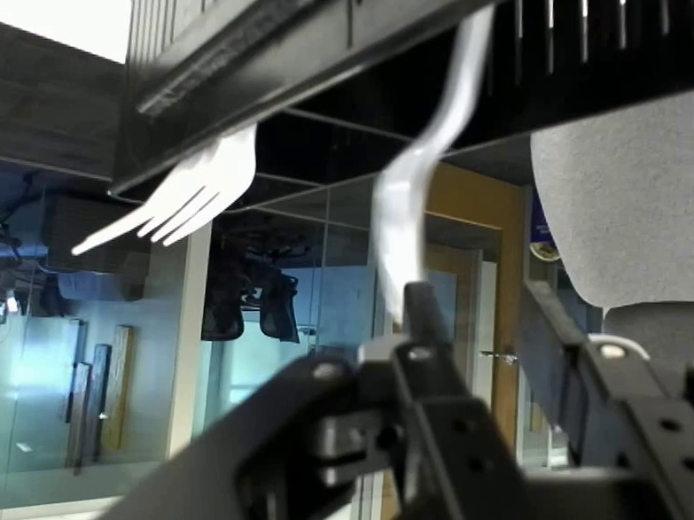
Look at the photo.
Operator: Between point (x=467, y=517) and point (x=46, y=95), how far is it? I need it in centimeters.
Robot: 296 centimeters
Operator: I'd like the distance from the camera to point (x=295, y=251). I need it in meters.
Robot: Somewhere near 5.51 meters.
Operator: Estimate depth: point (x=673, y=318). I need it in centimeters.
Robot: It's about 106 centimeters away.
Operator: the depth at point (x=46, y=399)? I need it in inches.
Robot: Somewhere near 210 inches.
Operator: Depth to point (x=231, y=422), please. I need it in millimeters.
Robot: I'd estimate 106 millimeters.
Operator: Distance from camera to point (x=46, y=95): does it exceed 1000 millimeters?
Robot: yep
